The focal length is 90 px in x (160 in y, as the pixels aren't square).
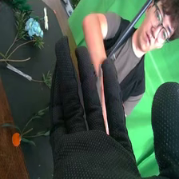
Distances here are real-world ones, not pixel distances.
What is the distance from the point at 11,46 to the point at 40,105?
95mm

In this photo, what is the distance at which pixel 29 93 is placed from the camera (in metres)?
0.195

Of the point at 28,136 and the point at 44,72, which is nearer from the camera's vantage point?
the point at 28,136

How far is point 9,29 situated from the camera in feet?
0.683

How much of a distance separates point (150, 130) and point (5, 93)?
1.489 m

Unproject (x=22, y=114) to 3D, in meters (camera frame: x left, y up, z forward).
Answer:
(0.128, -0.027, 0.169)

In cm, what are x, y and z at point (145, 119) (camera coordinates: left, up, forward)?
(-78.0, -24.2, 126.1)

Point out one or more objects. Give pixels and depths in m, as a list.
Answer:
- leafy sprig (29, 136): 0.165 m

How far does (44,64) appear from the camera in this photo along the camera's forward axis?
0.864ft

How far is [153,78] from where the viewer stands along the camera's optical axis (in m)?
1.237

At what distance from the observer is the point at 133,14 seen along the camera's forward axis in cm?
124.5

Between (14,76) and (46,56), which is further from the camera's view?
(46,56)

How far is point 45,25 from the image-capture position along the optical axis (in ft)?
1.108

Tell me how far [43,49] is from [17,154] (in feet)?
0.637

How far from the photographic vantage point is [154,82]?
1232 mm

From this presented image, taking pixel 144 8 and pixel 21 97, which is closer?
pixel 21 97

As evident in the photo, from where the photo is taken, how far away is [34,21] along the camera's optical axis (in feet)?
0.813

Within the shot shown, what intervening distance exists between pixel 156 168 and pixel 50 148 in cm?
149.3
